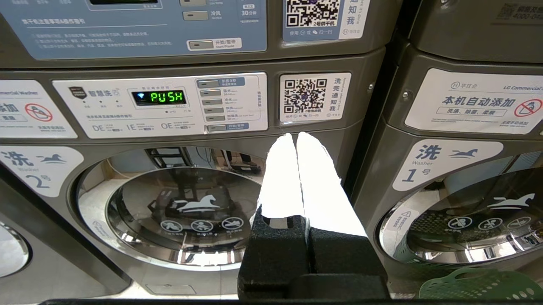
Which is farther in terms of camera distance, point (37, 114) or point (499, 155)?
point (499, 155)

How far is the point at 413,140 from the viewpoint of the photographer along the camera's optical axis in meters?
0.45

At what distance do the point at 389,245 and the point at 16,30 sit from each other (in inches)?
32.27

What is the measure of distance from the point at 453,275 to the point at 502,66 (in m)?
0.68

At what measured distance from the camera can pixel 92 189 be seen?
534mm

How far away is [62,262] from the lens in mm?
797

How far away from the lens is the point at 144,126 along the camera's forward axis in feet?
1.34

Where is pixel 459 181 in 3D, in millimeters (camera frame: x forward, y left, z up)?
(530, -359, -58)

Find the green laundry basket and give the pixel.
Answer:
[477, 289]

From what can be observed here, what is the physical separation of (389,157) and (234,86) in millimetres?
309

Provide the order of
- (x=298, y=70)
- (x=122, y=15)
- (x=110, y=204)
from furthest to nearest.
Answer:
(x=110, y=204) → (x=298, y=70) → (x=122, y=15)

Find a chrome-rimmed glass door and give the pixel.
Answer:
(186, 212)

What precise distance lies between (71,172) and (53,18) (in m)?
0.29

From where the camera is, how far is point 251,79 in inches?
14.34

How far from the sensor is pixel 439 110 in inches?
16.01

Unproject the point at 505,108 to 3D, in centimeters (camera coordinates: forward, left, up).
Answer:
(39.6, -33.4, 6.3)

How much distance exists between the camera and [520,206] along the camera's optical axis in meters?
0.62

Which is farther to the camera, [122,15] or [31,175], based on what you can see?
[31,175]

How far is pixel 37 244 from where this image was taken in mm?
711
